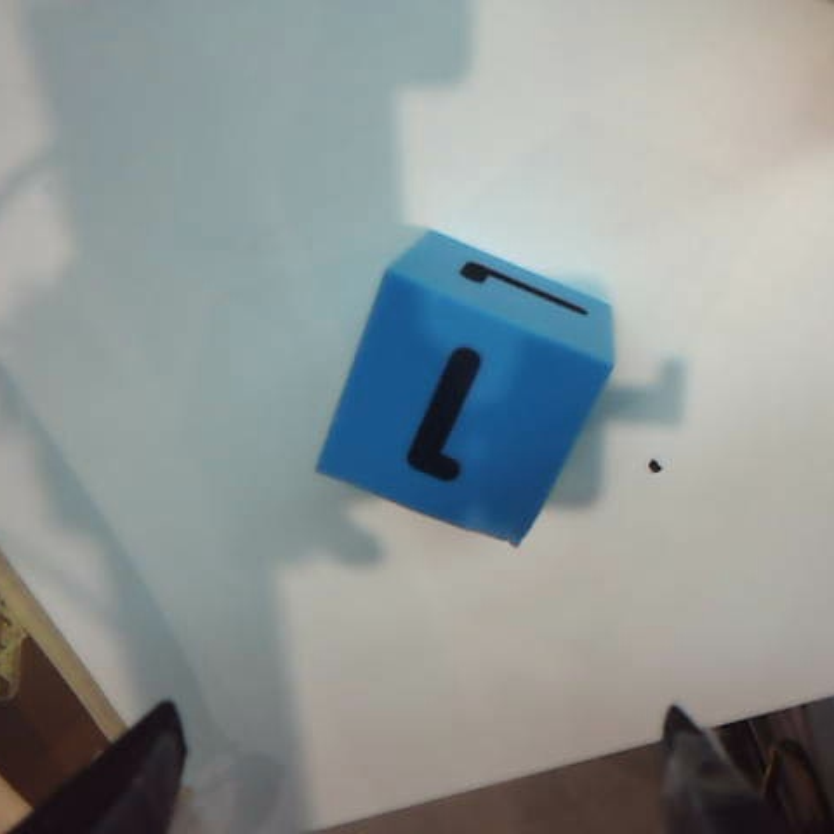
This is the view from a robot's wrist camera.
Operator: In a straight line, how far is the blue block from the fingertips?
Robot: ~78 mm
